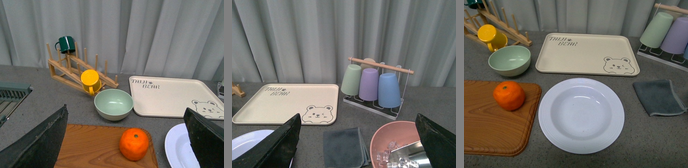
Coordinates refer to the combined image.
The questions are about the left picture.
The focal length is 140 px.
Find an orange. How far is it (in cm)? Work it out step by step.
Position in the image: (133, 143)
Endpoints: (126, 158), (141, 129)
Size in the image = √((141 - 126)² + (158 - 129)²) = 33 px
Real size ≈ 7.9 cm
Depth = focal length · real size / size in the image = 140 · 7.9 / 33 = 33.5 cm
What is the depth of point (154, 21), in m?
0.619
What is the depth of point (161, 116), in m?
0.497
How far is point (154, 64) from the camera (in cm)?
71.4
